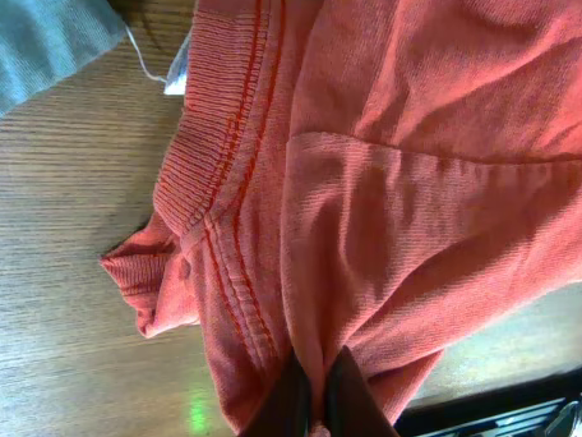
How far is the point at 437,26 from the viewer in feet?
0.46

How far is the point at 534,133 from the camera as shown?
0.18 metres

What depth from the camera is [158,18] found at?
0.422 ft

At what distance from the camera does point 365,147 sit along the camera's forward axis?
5.71 inches

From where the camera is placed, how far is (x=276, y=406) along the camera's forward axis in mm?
66

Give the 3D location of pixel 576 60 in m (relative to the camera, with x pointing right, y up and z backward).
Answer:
(0.119, 0.066, -0.163)

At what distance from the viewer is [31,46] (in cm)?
10.1

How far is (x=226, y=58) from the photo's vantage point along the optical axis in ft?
0.42

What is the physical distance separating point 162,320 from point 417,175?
4.65 inches

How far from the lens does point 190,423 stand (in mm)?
271

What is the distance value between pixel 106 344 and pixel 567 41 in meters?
0.25

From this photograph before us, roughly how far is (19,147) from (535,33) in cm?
18.9

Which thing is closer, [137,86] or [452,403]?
[137,86]

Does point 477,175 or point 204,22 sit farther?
point 477,175

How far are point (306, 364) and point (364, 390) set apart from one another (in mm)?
18

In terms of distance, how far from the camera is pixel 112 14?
11.6 centimetres

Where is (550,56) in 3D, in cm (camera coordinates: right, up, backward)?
(10.6, 6.6, -16.0)

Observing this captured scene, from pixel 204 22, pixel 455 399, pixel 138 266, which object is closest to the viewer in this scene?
pixel 204 22

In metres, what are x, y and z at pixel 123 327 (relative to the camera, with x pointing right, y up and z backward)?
(-0.080, -0.052, -0.204)

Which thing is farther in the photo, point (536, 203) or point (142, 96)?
point (536, 203)

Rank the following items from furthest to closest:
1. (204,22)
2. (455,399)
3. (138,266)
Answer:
1. (455,399)
2. (138,266)
3. (204,22)

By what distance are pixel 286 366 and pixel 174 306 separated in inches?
3.94

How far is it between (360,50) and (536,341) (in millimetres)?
321
